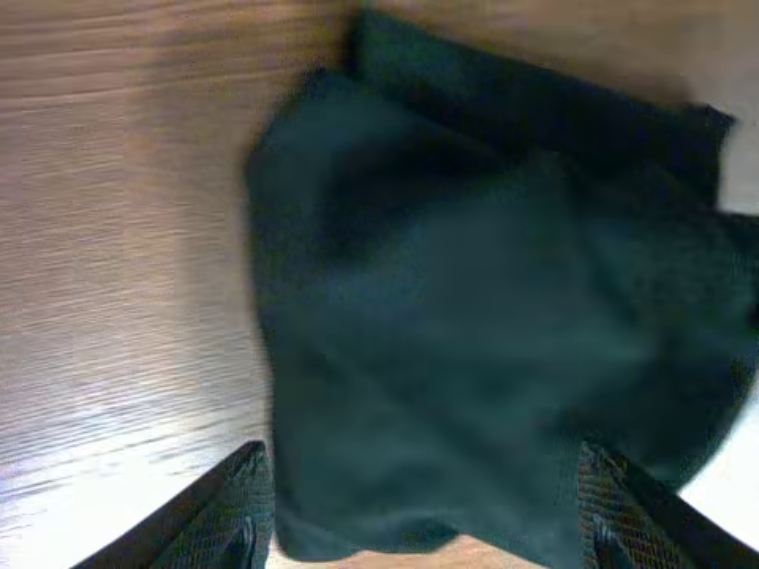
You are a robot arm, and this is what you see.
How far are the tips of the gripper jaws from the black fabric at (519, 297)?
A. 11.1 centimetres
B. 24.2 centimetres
A.
